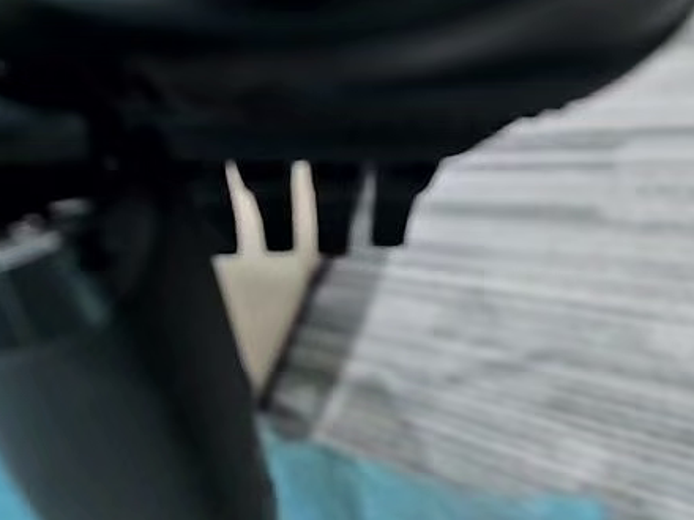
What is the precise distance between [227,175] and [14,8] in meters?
0.043

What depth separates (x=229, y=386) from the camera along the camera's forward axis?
2.49 inches

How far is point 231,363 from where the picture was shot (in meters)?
0.064

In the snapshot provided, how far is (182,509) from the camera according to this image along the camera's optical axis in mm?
63

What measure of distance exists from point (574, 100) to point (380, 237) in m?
0.061

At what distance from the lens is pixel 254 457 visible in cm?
7.1

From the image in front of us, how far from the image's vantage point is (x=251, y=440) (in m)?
0.070

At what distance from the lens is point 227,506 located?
67mm

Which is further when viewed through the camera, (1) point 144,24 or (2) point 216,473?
(2) point 216,473

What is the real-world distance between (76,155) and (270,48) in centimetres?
2.5

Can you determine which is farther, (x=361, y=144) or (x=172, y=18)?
(x=361, y=144)

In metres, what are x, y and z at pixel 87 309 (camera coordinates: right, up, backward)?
(-0.026, -0.005, -0.046)

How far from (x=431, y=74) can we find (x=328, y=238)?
0.061 meters

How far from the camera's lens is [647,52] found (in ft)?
0.175

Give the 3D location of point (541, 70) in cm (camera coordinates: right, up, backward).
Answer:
(2.0, 2.0, -5.1)

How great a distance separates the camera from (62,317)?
45mm

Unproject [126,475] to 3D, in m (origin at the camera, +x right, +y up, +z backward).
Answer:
(-0.027, -0.026, -0.057)

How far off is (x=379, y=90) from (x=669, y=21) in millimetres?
31

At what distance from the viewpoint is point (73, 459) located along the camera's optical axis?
5.4 centimetres
